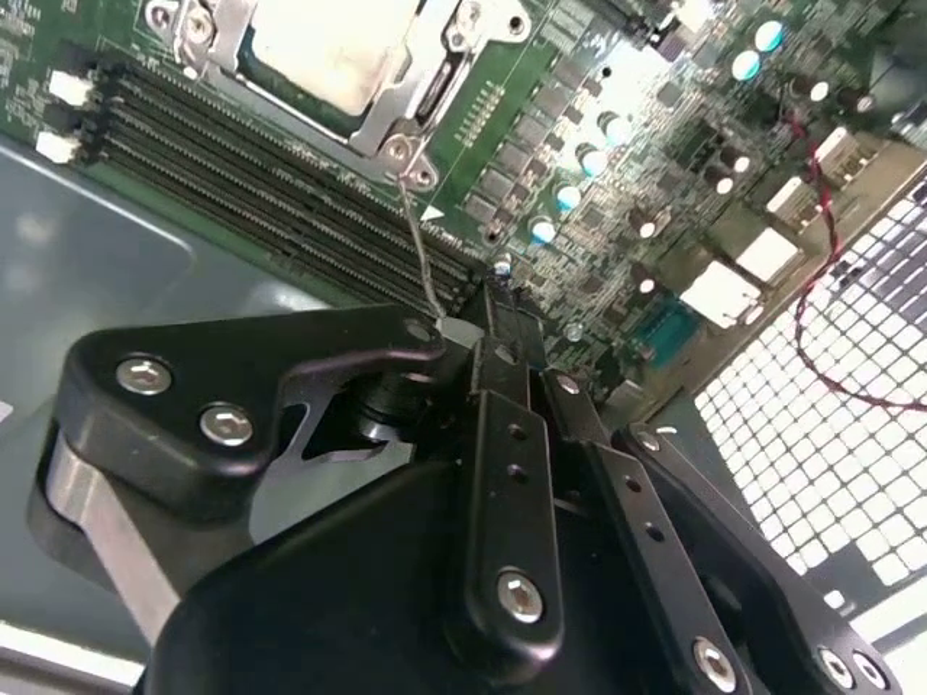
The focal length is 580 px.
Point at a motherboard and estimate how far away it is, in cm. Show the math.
Location: (603, 155)
Edge pixels: (132, 200), (888, 200)
Size in the image = 888 − 132 = 756 px
Actual size ≈ 24.6 cm
Depth = focal length × actual size ÷ size in the image = 580 × 24.6 ÷ 756 = 18.9 cm
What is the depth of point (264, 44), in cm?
17.2
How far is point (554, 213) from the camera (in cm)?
20.5
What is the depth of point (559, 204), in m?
0.20
